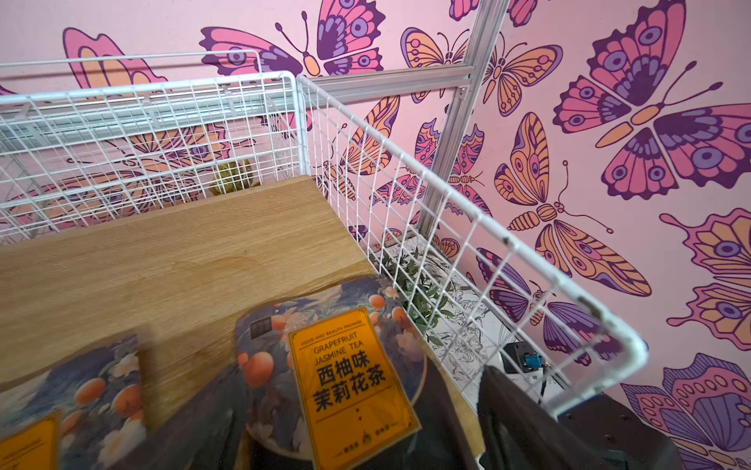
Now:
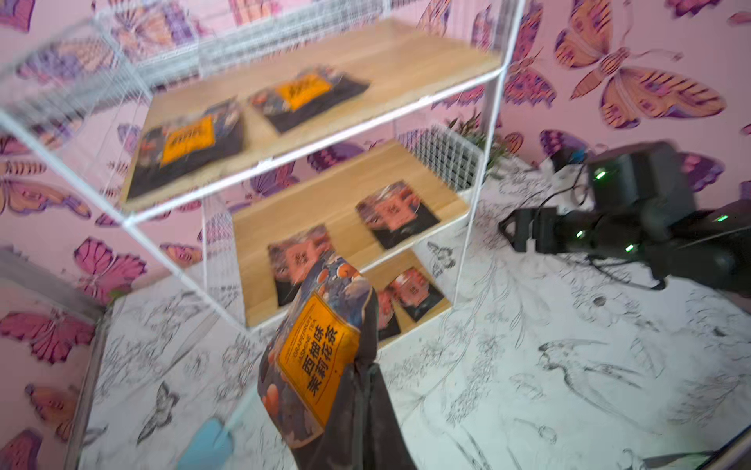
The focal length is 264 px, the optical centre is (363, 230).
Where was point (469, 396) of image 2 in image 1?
out of view
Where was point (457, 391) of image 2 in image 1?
out of view
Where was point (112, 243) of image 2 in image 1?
out of view
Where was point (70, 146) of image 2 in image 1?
out of view
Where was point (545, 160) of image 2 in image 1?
[479, 275]
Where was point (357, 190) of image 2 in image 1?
hidden
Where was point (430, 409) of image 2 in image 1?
out of view
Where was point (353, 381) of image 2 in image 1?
on the gripper
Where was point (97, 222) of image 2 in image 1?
out of view
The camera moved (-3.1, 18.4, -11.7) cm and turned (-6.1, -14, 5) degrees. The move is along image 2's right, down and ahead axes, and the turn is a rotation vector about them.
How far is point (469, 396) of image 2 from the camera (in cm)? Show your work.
Same point in image 1: out of view, so can't triangulate
Estimated depth ≈ 42.1 cm
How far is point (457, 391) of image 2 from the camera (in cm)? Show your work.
Same point in image 1: out of view, so can't triangulate
Estimated depth ≈ 42.9 cm
